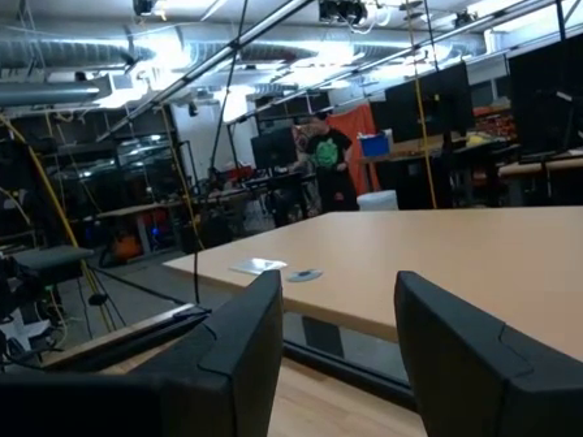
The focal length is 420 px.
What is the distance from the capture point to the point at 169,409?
39 millimetres

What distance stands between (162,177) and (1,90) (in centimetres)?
201.0

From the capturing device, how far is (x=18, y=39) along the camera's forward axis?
4.052 metres

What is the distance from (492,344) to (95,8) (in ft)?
16.867

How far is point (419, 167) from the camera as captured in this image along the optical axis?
313.9 cm

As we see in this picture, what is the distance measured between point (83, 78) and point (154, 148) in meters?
1.178

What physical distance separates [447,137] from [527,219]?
1.938m

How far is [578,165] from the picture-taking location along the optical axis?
211.0 centimetres

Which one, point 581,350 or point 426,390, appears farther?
point 581,350

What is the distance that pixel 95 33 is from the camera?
175.73 inches

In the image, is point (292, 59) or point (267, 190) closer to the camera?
point (267, 190)

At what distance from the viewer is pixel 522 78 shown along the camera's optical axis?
2.772 metres

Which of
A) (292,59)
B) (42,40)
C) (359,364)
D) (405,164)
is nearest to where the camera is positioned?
(359,364)

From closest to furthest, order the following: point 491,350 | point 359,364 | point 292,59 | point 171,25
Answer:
1. point 491,350
2. point 359,364
3. point 171,25
4. point 292,59

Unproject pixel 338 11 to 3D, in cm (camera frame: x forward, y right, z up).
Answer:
(508.4, 57.7, 251.7)

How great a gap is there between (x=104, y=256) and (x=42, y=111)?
6.351 feet

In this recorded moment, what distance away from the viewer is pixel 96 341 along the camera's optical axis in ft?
2.676

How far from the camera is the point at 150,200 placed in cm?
571.7

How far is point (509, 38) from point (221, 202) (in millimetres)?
4354

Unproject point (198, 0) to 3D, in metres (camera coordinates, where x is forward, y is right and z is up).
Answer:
(4.398, -0.973, 2.282)

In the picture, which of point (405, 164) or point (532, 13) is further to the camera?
point (532, 13)

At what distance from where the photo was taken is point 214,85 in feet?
18.948

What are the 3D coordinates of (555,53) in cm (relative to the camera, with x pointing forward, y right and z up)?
(259.8, 165.0, 103.1)
